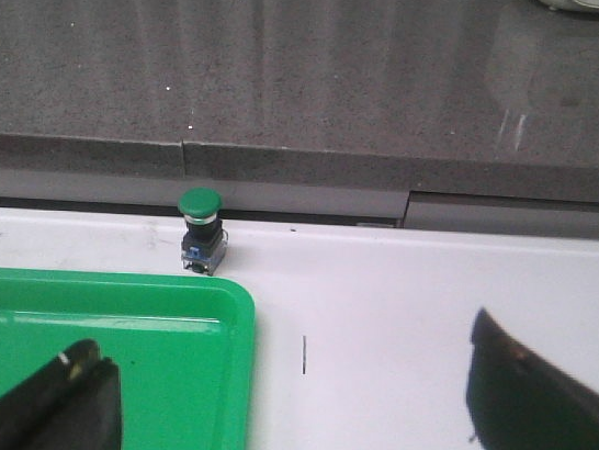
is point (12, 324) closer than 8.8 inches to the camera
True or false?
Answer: false
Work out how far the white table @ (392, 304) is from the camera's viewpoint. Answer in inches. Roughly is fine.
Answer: 19 inches
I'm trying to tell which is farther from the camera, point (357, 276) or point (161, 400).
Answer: point (357, 276)
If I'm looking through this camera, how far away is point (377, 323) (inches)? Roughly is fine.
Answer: 19 inches
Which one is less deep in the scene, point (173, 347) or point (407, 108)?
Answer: point (173, 347)
